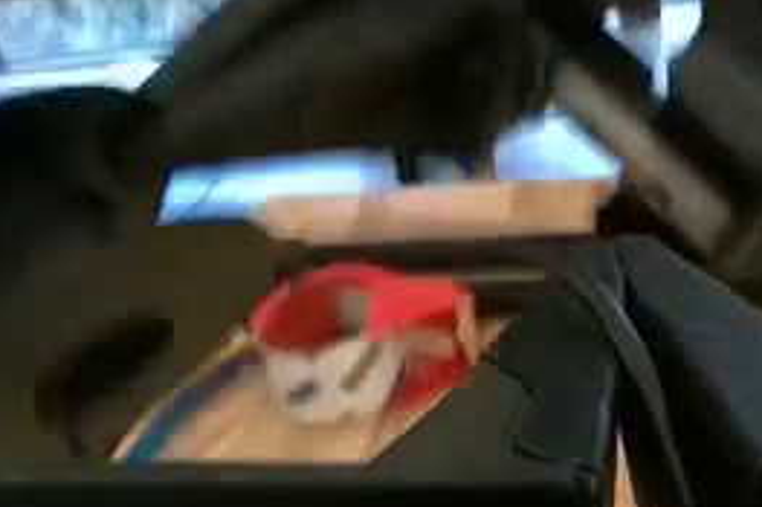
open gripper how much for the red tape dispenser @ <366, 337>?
12 cm.
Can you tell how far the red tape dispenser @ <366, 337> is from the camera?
53 cm.
